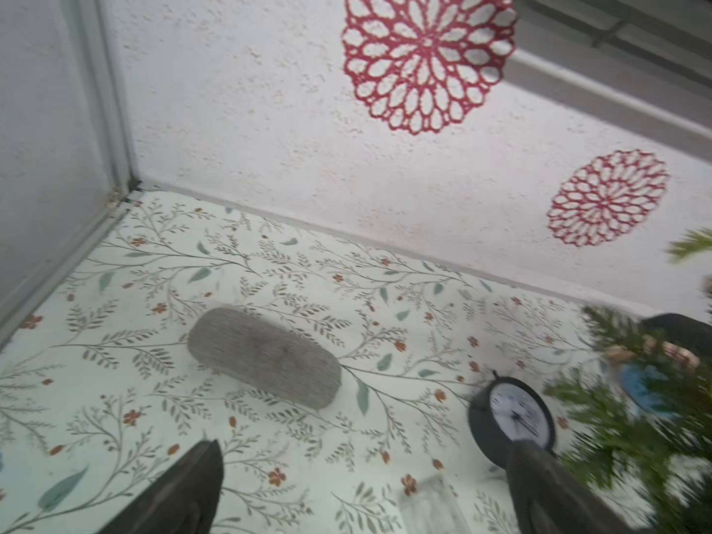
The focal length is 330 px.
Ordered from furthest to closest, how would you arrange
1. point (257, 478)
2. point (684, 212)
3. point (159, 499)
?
1. point (684, 212)
2. point (257, 478)
3. point (159, 499)

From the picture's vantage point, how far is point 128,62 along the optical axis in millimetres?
453

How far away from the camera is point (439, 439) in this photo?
1.154 feet

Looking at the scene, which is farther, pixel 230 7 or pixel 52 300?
pixel 230 7

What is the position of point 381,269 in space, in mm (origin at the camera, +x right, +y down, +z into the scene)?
(40, 4, 511)

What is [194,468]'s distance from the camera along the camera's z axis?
0.248ft

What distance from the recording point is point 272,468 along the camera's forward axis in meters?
0.297

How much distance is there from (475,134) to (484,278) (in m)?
0.227

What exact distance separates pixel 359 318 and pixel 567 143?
371mm

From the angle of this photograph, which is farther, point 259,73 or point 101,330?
point 259,73

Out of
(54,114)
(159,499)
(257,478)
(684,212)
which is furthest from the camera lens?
(684,212)

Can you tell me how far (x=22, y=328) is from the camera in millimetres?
330

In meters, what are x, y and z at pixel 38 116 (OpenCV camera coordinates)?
(-0.338, -0.151, 0.371)

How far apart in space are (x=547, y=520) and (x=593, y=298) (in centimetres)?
67.4

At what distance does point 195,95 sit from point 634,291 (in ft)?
2.645

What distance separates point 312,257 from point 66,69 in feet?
1.120

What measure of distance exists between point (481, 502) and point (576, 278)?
444 mm

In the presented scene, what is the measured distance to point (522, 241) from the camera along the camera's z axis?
0.557m

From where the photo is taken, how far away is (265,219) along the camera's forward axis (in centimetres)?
52.6

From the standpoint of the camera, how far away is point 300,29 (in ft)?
1.336

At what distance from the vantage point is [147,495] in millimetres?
66

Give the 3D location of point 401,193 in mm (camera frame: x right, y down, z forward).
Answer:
(74, -112, 530)

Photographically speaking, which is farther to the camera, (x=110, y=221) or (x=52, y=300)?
(x=110, y=221)
